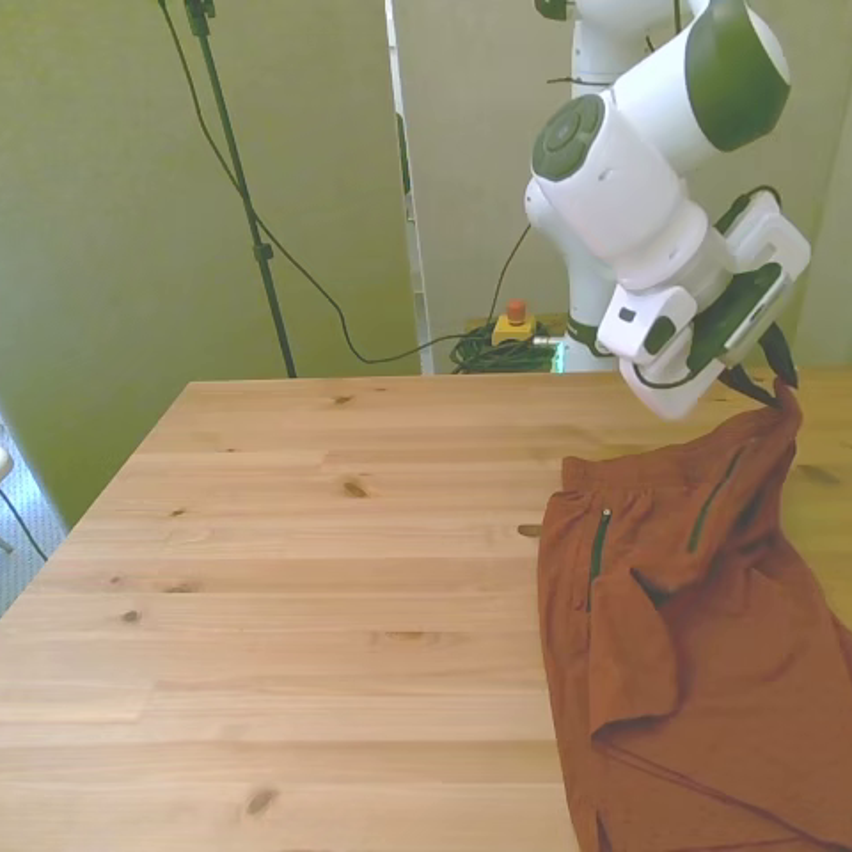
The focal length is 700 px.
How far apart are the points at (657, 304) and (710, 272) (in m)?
0.05
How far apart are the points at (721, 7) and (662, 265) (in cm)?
19.7
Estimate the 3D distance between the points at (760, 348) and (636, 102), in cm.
24.9
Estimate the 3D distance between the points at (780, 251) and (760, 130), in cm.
11.9
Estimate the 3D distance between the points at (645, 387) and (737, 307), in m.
0.11
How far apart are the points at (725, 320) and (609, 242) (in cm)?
14.8
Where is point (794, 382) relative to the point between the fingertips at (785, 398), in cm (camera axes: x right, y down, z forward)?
0.1, -1.4, -1.9
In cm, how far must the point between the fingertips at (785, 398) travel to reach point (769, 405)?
3.2
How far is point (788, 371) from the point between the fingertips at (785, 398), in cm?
3.7
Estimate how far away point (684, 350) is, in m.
0.58
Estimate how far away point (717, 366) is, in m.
0.62
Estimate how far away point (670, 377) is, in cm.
60.1
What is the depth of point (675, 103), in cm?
52.3
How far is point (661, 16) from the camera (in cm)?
65.8
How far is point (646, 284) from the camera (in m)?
0.55
